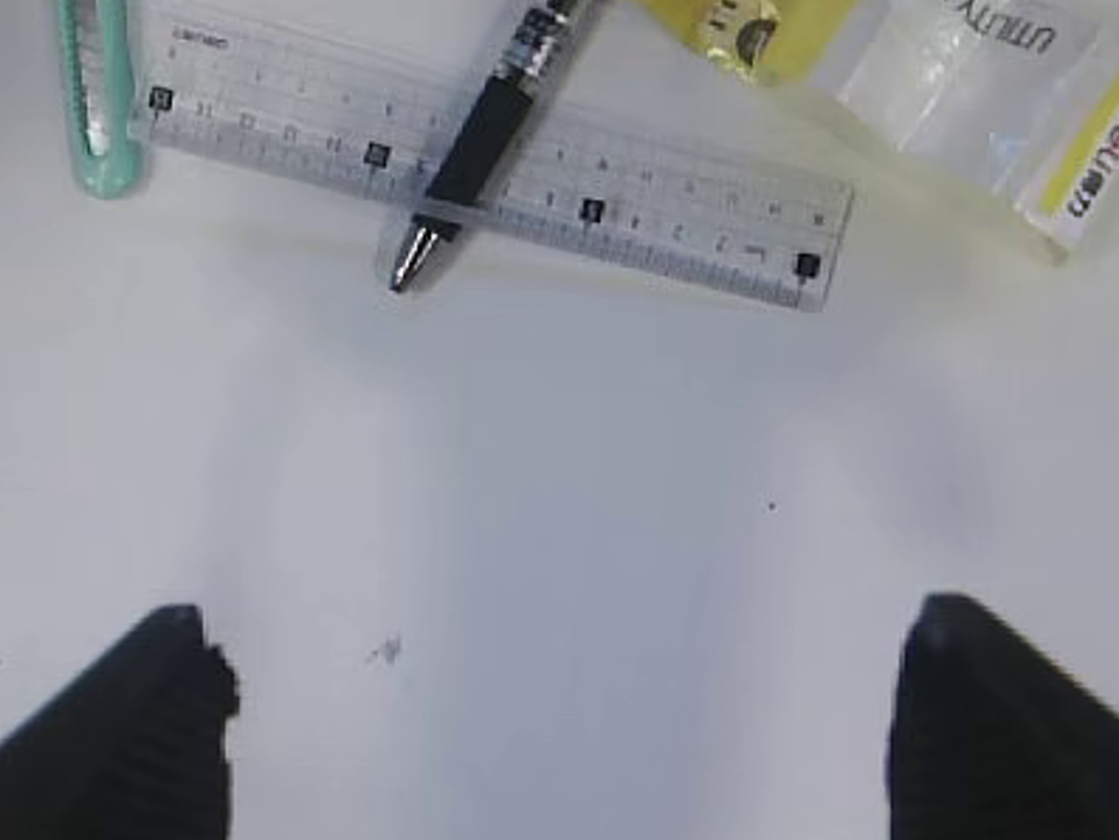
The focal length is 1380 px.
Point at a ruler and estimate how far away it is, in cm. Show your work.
Pixel: (252, 94)
Edges: (146, 66), (839, 247)
Size in the image = √((839 - 146)² + (247 - 66)²) = 716 px
True size ≈ 16.0 cm
Distance from the camera = focal length × true size / size in the image = 1380 × 16.0 / 716 = 30.8 cm
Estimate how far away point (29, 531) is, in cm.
33.0
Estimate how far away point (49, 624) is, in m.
0.328
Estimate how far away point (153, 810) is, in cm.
9.9
